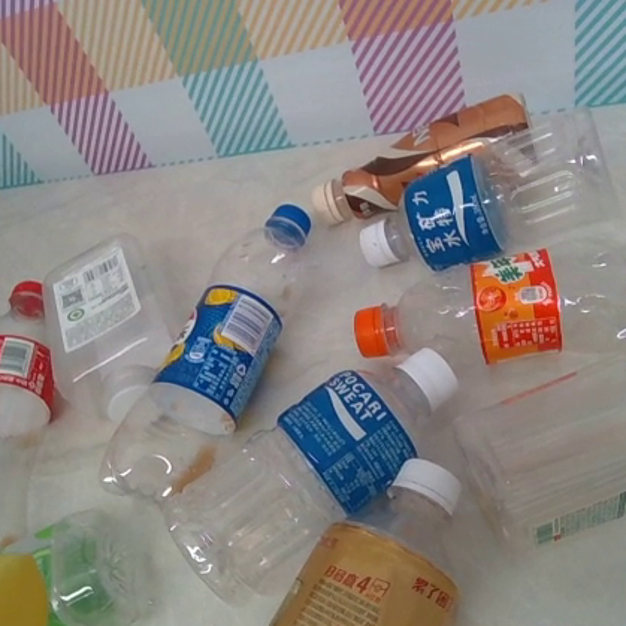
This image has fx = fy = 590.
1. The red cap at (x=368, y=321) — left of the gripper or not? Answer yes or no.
no
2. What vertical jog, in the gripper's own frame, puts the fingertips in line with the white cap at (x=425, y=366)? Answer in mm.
Go 65 mm down.
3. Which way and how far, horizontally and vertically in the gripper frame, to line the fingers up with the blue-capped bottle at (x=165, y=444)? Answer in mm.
You'd move 91 mm left and 112 mm down.
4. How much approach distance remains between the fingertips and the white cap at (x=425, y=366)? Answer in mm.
About 204 mm, forward only.
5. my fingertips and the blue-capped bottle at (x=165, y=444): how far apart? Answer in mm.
It's 248 mm.
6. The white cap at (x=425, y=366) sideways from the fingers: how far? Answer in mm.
49 mm right or so.
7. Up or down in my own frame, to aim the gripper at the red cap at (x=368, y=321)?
The gripper should go down.
